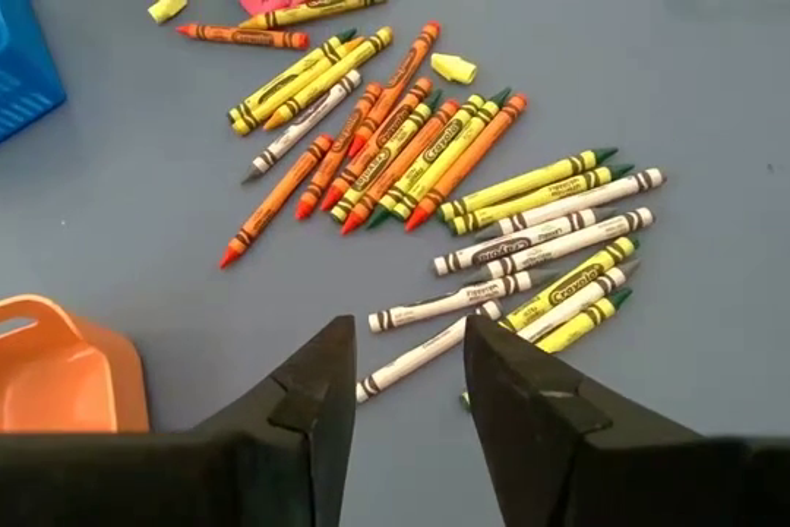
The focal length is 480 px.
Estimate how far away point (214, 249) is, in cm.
26.1
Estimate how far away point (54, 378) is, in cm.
25.3
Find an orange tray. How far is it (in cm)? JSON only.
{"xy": [49, 378], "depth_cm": 25.3}
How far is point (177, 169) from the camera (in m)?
0.282
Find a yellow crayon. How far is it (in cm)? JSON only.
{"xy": [376, 43], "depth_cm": 27.2}
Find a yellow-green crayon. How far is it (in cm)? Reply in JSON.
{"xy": [578, 163], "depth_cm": 23.1}
